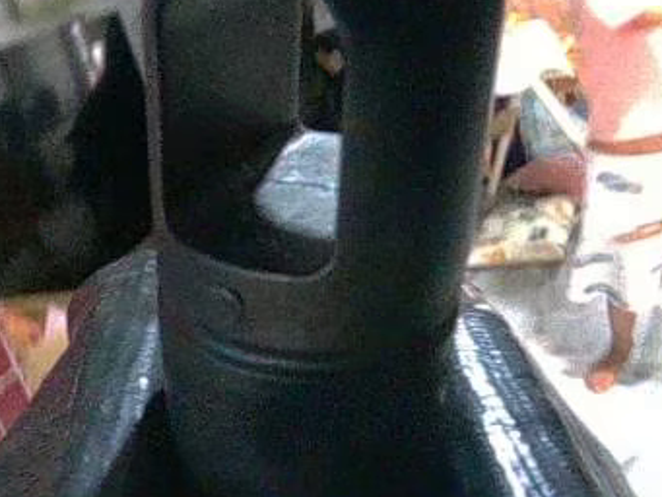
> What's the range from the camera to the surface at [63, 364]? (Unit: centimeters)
The camera is 7.0 centimeters from the surface at [63, 364].
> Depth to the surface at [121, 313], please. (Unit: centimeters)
7.1 centimeters from the camera.
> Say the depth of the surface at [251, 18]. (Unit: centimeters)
About 6.4 centimeters.
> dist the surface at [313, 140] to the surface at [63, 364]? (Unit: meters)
roughly 0.031 meters
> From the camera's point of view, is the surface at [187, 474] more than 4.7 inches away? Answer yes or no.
No.
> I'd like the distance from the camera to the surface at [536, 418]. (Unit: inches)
It's roughly 2.6 inches from the lens.
